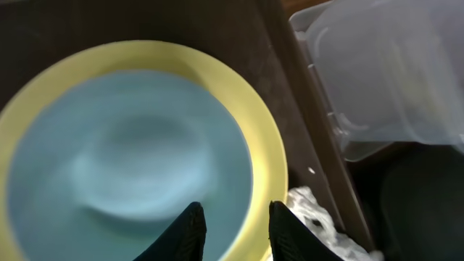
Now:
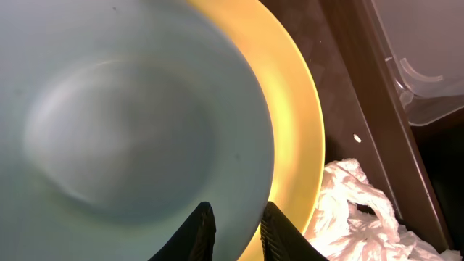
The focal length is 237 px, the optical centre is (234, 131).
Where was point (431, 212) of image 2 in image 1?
[362, 223]
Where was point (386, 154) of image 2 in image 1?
[331, 181]
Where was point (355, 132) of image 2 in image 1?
[309, 165]
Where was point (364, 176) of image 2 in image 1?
[314, 199]
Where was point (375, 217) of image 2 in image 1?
[322, 228]
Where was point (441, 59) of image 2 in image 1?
[365, 114]
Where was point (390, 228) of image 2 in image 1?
[331, 235]
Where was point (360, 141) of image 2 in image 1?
[313, 172]
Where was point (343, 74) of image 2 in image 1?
[300, 124]
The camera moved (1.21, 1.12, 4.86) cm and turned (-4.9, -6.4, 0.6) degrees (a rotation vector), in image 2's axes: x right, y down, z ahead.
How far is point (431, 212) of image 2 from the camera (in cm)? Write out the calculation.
Same point in image 1: (362, 223)
Lens distortion: small
Corrected for the turn = (362, 223) rotated by (4.9, 6.4, -0.6) degrees = (395, 204)
Shift in x = 395 - 431 = -36 px
Pixels from centre = 395 - 234 = 161 px
Depth = (focal length * move right - pixels from centre * move ahead) / shift = (237 * 1.21 - 161 * 4.86) / (-36) = (286.77 - 782.46) / (-36) = -495.69 / (-36) = 13.8 cm
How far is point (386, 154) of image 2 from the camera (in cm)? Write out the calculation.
Same point in image 1: (331, 181)
Lens distortion: small
Corrected for the turn = (331, 181) rotated by (4.9, 6.4, -0.6) degrees = (362, 161)
Shift in x = 362 - 386 = -24 px
Pixels from centre = 362 - 234 = 128 px
Depth = (focal length * move right - pixels from centre * move ahead) / shift = (237 * 1.21 - 128 * 4.86) / (-24) = (286.77 - 622.08) / (-24) = -335.31 / (-24) = 14.0 cm
